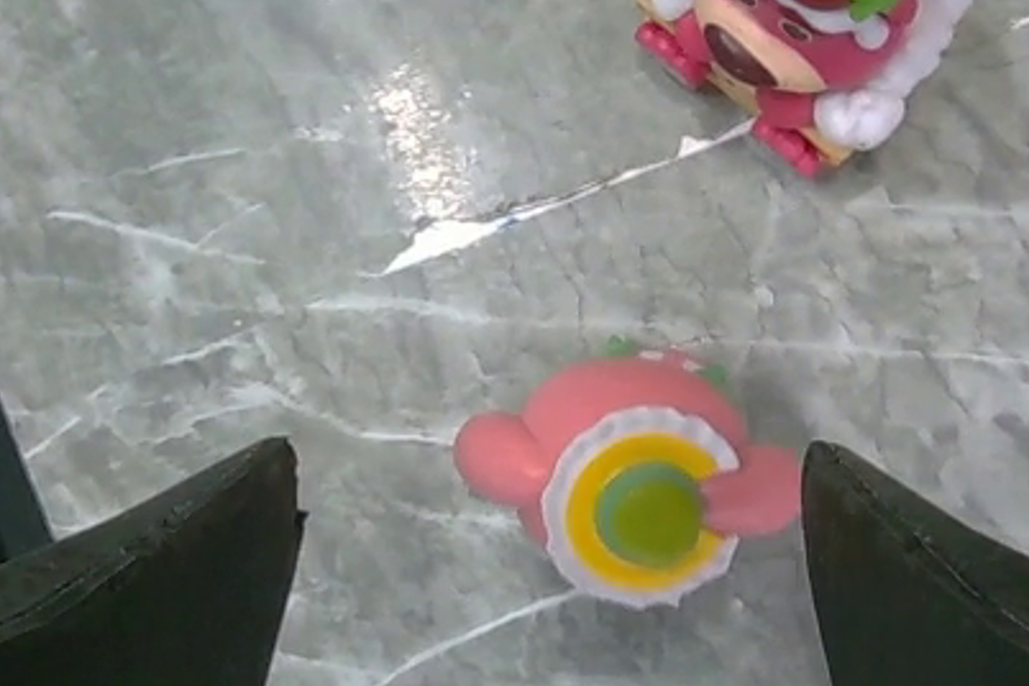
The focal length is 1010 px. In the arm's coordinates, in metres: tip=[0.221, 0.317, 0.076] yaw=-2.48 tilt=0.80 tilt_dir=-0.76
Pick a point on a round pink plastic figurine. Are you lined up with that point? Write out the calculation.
Round pink plastic figurine: pixel (628, 467)
Going straight down, the gripper lands at: (554, 457)
Error right in the image ≈ 0.010 m
Error up in the image ≈ -0.002 m
Image right, in the arm's axes = (cos(yaw), sin(yaw)) = (cos(-2.48), sin(-2.48)) = (-0.789, -0.614)
Image up, in the arm's axes = (-sin(yaw), cos(yaw)) = (0.614, -0.789)
Move = error right × image right + error up × image up = 0.010 × (-0.789, -0.614) + (-0.002) × (0.614, -0.789) = (-0.009, -0.005) m
Target = tip + move = (0.221, 0.317) + (-0.009, -0.005) = (0.212, 0.312) m
Distance to move = √((-0.009)² + (-0.005)²) = 0.010 m
Lined up (within 0.02 m)? 0.010 < 0.02, so yes
